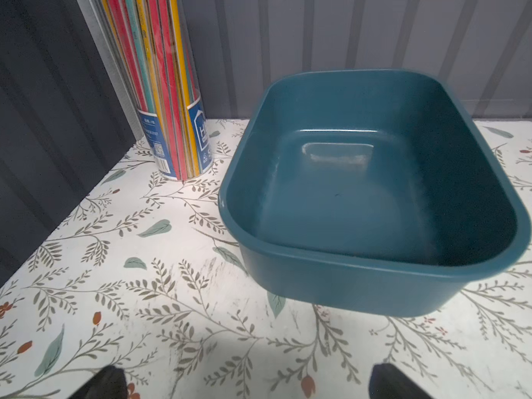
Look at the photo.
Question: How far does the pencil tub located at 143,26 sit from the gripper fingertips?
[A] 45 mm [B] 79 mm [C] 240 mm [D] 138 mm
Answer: C

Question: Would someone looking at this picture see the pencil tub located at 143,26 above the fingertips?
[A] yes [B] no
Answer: A

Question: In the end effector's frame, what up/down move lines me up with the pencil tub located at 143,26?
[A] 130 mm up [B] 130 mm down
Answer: A

